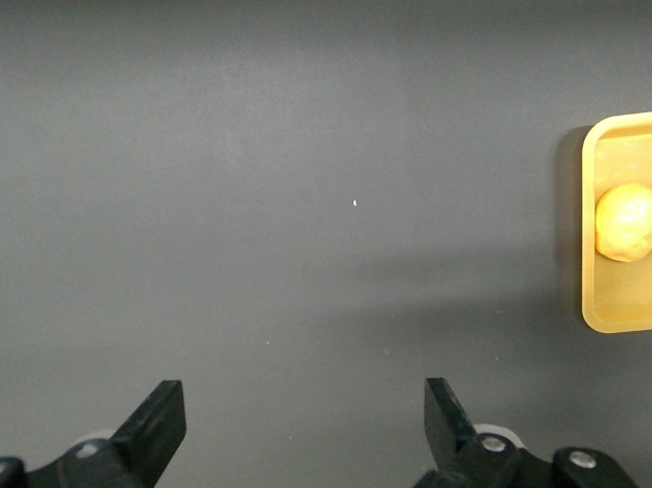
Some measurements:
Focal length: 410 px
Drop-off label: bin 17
> How far would I have to move to get from the point at (289, 9) to the potato at pixel (627, 222) in a straight line? Roughly is fine. Don't use digits.
Forty-six centimetres
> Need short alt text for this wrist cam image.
Gripper fingers over a plain grey surface, with a yellow tray holding a rounded yellow object at the right edge.
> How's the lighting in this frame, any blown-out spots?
It's fairly dim overall with soft shadows, and the top of the yellow object looks close to blown out.
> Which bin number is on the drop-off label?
The drop-off label says bin 17.
> State how much farther from the camera the point at (630, 349) is than the potato at pixel (627, 222). Roughly is fine. Don't use digits.
Eight centimetres
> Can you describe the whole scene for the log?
The view shows a mostly empty grey surface with a few tiny pale specks. A yellow tray with a rounded, yellow, potato-like lump in it is cut off by the right edge. Two black gripper fingers come in from the bottom left and bottom right.
